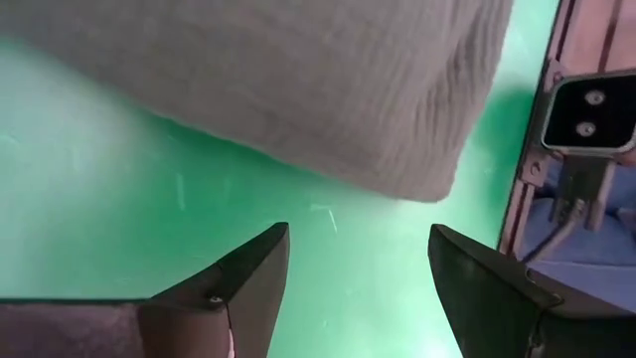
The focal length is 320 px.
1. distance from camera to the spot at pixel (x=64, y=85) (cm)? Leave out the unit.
10.4
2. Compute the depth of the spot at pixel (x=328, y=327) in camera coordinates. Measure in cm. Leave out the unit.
15.9
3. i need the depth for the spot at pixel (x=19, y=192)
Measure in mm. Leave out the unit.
102
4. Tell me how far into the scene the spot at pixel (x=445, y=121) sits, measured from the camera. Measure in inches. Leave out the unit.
5.4
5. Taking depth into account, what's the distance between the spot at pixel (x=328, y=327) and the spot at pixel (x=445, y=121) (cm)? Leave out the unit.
11.2
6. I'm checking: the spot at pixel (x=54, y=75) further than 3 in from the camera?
Yes.
